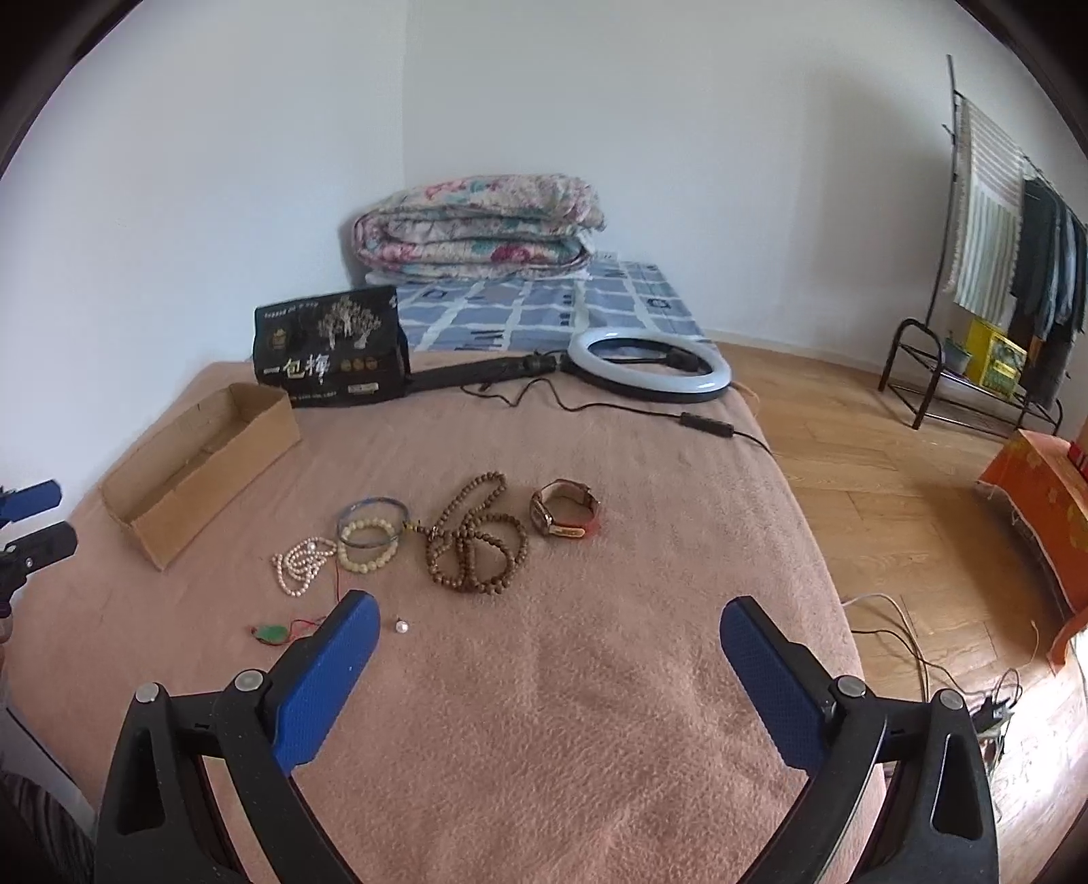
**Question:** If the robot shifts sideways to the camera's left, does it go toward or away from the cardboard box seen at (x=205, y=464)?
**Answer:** toward

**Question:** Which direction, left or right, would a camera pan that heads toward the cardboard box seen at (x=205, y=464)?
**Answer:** left

